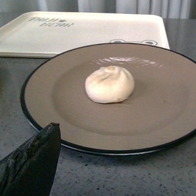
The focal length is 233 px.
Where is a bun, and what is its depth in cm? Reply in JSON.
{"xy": [110, 84], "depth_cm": 26.1}
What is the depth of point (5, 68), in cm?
39.7
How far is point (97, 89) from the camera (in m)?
0.27
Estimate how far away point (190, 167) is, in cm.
22.7
